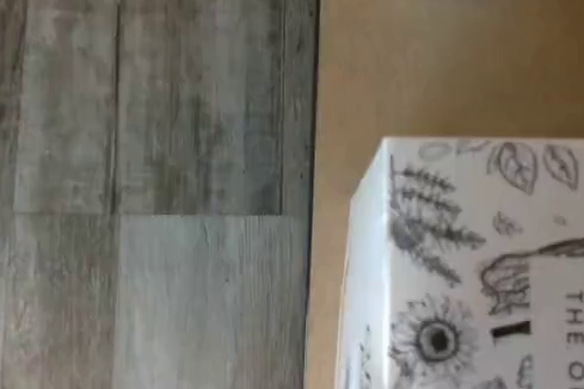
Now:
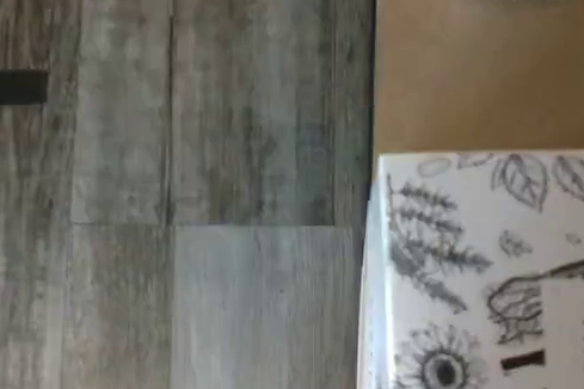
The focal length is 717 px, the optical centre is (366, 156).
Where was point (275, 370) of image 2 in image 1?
[220, 359]
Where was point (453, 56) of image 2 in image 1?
[395, 45]
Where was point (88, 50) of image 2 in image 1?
[34, 38]
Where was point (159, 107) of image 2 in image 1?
[105, 96]
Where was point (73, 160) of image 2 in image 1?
[16, 148]
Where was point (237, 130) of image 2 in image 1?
[184, 119]
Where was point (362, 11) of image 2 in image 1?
[311, 2]
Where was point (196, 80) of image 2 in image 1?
[143, 69]
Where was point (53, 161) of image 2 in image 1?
out of view
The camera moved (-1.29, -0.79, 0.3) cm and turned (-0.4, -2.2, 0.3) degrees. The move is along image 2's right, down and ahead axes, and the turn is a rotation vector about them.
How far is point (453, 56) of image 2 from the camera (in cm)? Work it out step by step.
Same point in image 1: (395, 45)
Lens distortion: small
With the camera's turn undone = (395, 45) rotated by (0.4, 2.2, -0.3) degrees = (422, 39)
Shift in x = 422 − 453 = -31 px
Pixels from centre = 422 − 366 = 56 px
Depth = (focal length × move right − pixels from centre × move ahead) ÷ shift = (717 × (-1.29) − 56 × 0.3) ÷ (-31) = (-924.93 − 16.8) ÷ (-31) = -941.73 ÷ (-31) = 30.4 cm
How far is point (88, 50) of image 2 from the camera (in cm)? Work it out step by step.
Same point in image 1: (34, 38)
Lens distortion: small
With the camera's turn undone = (34, 38) rotated by (0.4, 2.2, -0.3) degrees = (66, 37)
Shift in x = 66 − 88 = -22 px
Pixels from centre = 66 − 366 = -300 px
Depth = (focal length × move right − pixels from centre × move ahead) ÷ shift = (717 × (-1.29) − (-300) × 0.3) ÷ (-22) = (-924.93 − (-90)) ÷ (-22) = -834.93 ÷ (-22) = 38.0 cm
